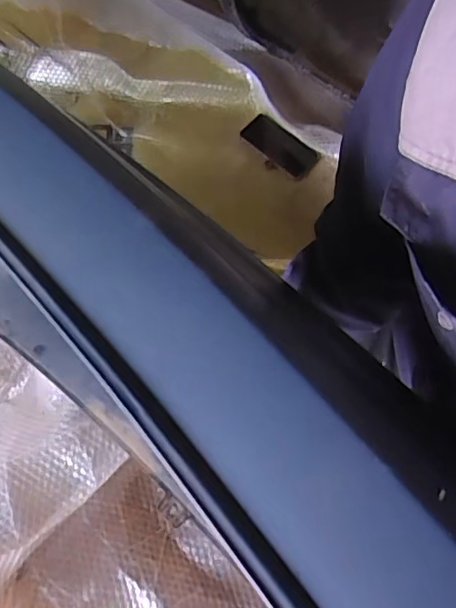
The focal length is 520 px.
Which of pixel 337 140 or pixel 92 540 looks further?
pixel 337 140

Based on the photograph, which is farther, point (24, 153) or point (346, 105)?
point (346, 105)

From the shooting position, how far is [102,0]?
1019 mm

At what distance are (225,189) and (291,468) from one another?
0.805 metres

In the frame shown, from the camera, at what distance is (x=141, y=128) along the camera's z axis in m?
1.073

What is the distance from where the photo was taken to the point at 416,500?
0.279m

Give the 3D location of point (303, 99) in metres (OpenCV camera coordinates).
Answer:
(0.153, -0.418, 1.028)

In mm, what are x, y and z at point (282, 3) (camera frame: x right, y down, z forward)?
(117, -646, 1061)

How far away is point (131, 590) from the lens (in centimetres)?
75.6

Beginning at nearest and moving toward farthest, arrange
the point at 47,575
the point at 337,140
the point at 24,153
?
the point at 24,153, the point at 47,575, the point at 337,140

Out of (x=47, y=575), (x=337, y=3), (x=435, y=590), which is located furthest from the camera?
(x=337, y=3)

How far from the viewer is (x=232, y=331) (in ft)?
1.034

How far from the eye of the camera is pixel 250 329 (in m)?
0.313

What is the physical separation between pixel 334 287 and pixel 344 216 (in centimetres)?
8.5

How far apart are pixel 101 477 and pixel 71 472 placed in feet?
0.135

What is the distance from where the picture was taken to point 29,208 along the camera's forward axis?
378mm

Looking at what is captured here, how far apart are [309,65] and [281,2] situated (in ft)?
0.527

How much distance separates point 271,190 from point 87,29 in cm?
52.3

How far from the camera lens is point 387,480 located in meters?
0.283

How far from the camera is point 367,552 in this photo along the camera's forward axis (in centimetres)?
28.2

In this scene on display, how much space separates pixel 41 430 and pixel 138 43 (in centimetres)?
79.7

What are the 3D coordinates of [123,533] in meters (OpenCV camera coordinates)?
(-0.149, 0.323, 0.786)

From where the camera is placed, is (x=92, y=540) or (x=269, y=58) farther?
(x=269, y=58)
